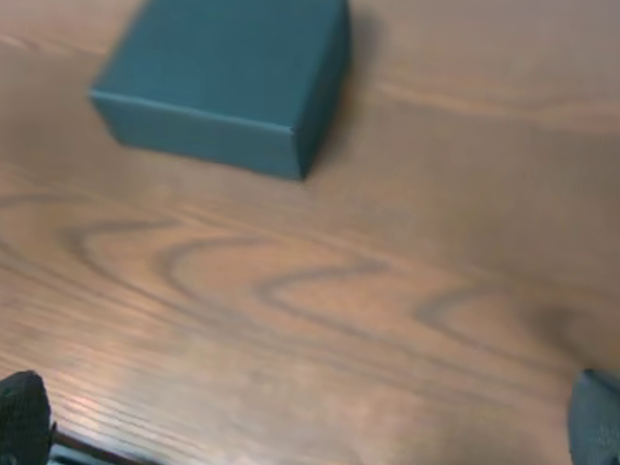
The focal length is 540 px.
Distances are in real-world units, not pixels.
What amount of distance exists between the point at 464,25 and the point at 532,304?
32.3 cm

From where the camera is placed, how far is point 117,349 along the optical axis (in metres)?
0.464

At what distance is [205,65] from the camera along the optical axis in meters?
0.491

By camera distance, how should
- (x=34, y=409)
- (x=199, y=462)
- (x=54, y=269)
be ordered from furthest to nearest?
(x=54, y=269) > (x=199, y=462) > (x=34, y=409)

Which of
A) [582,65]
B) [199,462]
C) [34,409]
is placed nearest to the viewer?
[34,409]

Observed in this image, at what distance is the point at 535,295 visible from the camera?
44.9 centimetres

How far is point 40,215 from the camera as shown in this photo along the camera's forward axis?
0.533 metres

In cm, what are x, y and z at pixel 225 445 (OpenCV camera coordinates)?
(-6.5, 16.4, 42.1)

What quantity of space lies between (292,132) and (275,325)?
16.3 cm

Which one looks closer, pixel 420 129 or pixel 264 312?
pixel 264 312

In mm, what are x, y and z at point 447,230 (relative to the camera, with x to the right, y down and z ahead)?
(122, -2, 483)

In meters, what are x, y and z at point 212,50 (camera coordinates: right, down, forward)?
(-0.092, -0.171, 0.499)

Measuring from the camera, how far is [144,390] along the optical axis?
0.445 metres

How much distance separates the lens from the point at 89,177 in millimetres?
549

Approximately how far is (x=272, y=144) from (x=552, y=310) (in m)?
0.269

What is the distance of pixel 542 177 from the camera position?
49.9 cm

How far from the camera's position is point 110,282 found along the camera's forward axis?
1.614ft

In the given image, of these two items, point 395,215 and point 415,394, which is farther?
point 395,215

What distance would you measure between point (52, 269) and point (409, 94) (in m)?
0.392

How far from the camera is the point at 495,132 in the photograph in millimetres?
526

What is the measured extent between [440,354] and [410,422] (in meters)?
0.058

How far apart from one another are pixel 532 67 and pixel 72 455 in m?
0.554

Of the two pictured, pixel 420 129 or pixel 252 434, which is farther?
pixel 420 129
